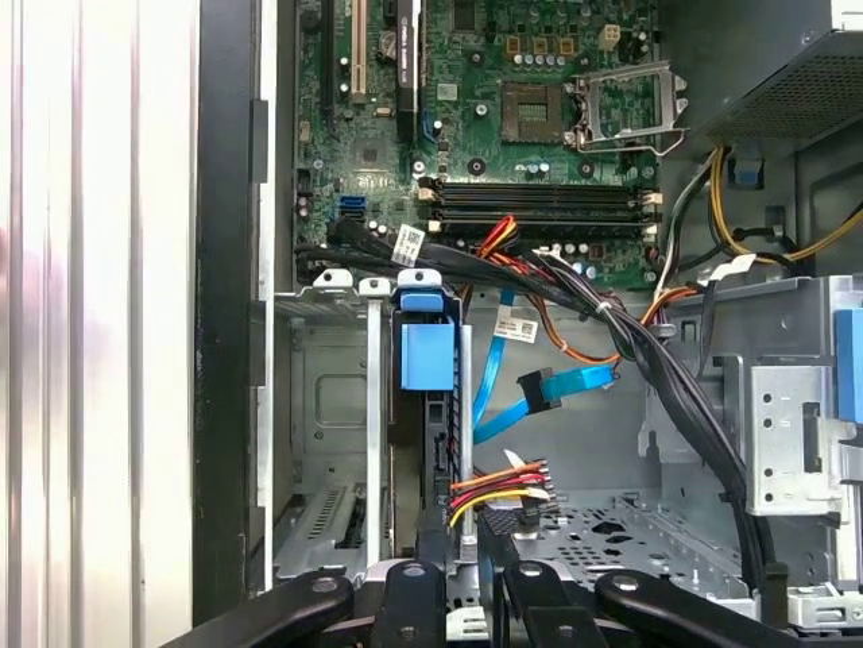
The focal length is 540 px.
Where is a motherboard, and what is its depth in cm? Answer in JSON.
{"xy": [451, 118], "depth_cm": 36.0}
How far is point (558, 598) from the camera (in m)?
0.10
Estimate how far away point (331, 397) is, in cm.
36.3
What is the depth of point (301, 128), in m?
0.35
